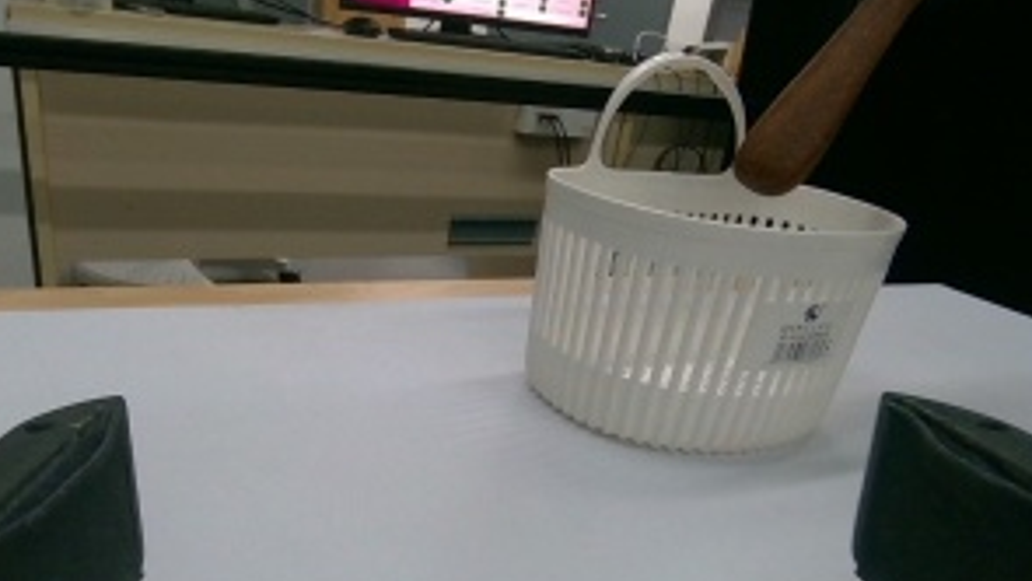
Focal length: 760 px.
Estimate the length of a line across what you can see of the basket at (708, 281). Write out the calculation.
Actual span: about 14.2 cm
Opposite edges: (546, 200), (855, 332)
Span in the image = sqrt((855 - 546)^2 + (332 - 200)^2) = 336 px
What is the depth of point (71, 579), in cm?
7.5
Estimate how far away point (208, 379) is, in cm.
34.9
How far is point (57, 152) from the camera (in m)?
1.288
